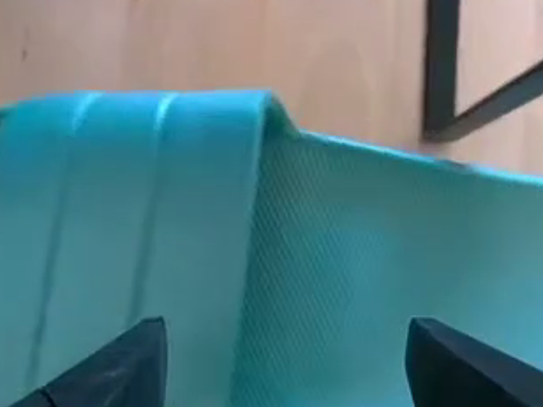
camera to point [161, 170] distance pls
(in centimetres) Reply in plain English.

Roughly 14.0 centimetres.

camera to point [94, 50] distance pls
(in centimetres) Reply in plain English.

Roughly 18.9 centimetres.

camera to point [143, 406] distance pls
(in centimetres) Reply in plain English.

Roughly 8.7 centimetres.

camera to point [81, 399] distance pls
(in centimetres) Reply in plain English.

Roughly 6.9 centimetres.

camera to point [490, 34] distance pls
(in centimetres) Reply in plain English.

Roughly 19.6 centimetres.

camera to point [346, 67] distance pls
(in centimetres) Reply in plain English.

Roughly 19.3 centimetres.

